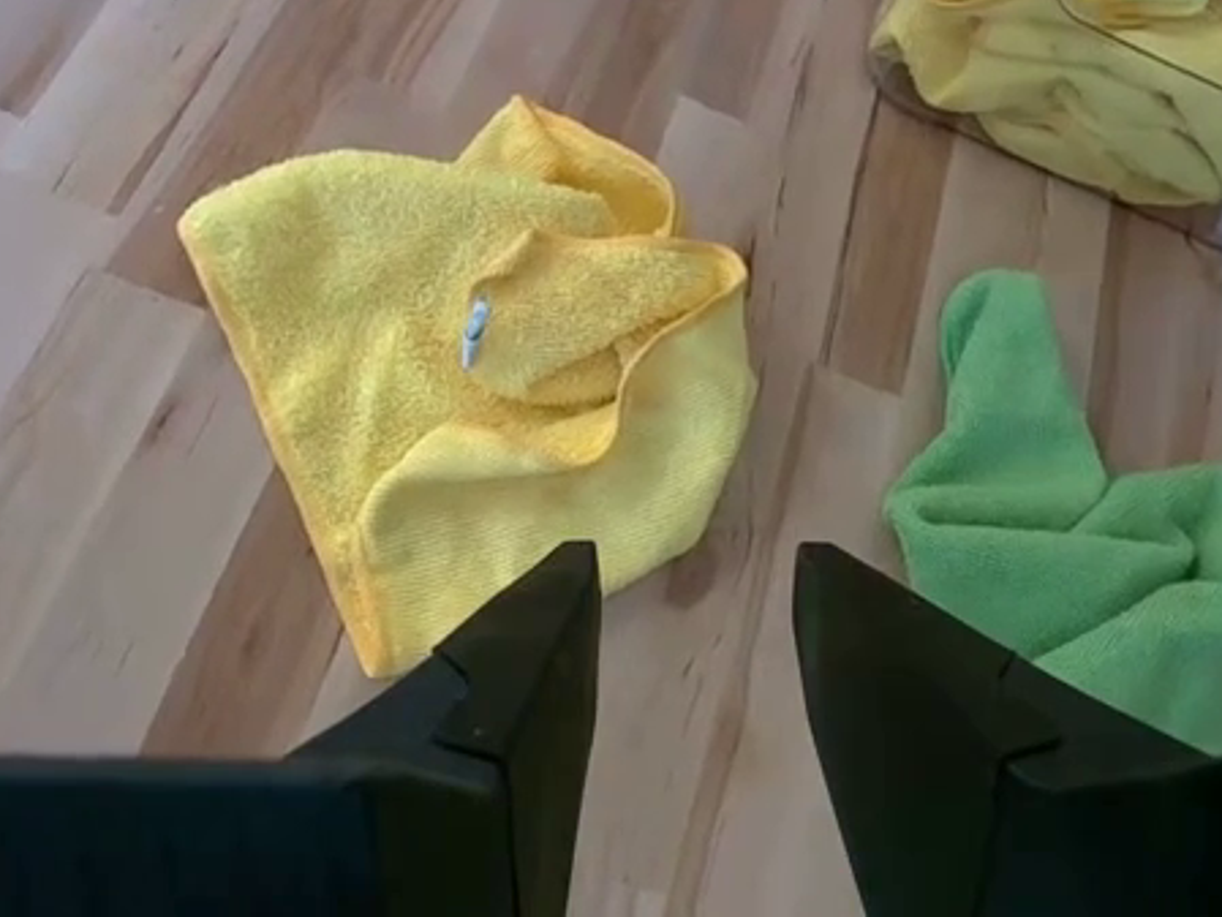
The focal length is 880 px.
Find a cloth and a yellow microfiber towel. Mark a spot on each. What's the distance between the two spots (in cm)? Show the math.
Cloth: at (1106, 572), depth ≈ 32.4 cm
Yellow microfiber towel: at (461, 466), depth ≈ 30.0 cm
Gap across the image ≈ 23.7 cm
Depth gap = 32.4 - 30.0 = 2.4 cm
Distance = √(gap across the image² + depth gap²) = √(23.7² + 2.4²) = 23.8 cm
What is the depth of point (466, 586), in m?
0.302
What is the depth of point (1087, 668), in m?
0.308
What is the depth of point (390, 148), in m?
0.353
